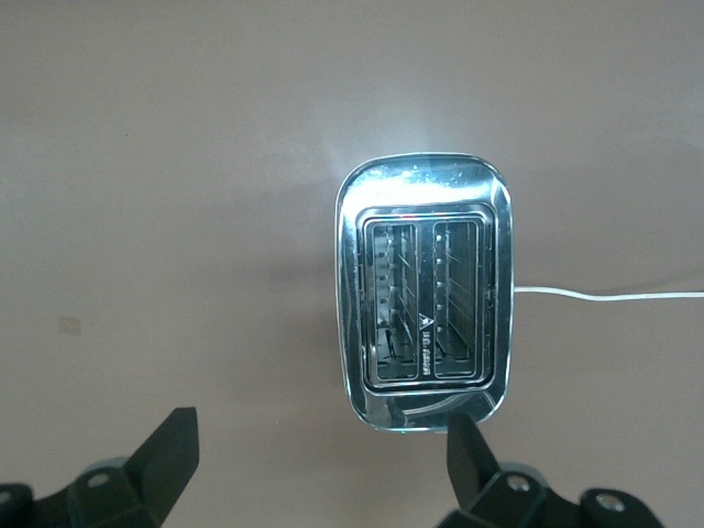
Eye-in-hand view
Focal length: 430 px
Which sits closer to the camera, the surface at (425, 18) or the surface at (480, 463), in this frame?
The surface at (480, 463)
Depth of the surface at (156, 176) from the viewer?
53.2cm
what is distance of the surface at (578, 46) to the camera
51.2cm
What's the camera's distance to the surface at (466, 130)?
52.7cm
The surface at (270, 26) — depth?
50.7cm
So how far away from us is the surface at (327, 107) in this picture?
52.1cm
